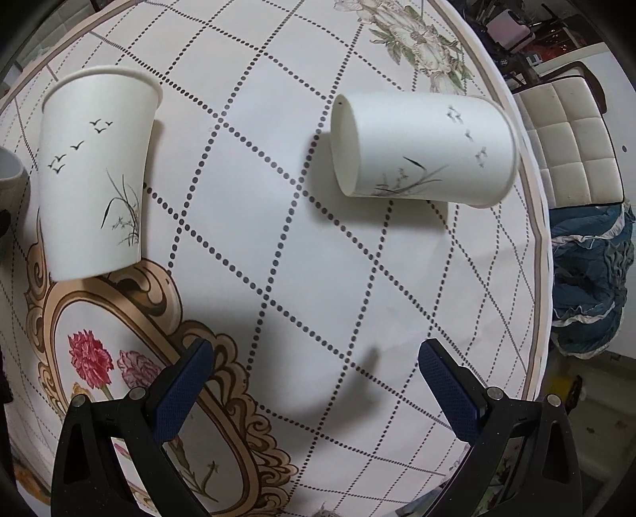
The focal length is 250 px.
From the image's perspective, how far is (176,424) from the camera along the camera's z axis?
2.57 inches

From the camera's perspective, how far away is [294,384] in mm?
138

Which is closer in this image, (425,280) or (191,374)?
(191,374)

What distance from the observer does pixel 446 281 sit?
0.16 m

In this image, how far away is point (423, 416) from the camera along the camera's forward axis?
0.17 metres

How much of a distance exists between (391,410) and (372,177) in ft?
0.53

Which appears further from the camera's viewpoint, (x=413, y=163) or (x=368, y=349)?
(x=368, y=349)

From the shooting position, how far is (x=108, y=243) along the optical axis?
0.234 ft

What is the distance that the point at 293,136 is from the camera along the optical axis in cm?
12.5

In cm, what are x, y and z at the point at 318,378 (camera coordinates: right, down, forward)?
(0.2, 6.6, 14.1)

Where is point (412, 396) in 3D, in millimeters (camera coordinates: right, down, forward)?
(75, 98, 162)

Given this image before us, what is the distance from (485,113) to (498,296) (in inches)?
6.38

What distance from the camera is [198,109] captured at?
0.11 meters

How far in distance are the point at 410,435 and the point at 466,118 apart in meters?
0.23

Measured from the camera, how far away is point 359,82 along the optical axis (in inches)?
5.12

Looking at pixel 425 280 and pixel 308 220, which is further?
pixel 425 280

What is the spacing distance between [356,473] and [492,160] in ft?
0.81

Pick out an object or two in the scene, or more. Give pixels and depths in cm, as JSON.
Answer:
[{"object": "table", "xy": [301, 286], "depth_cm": 13.4}]
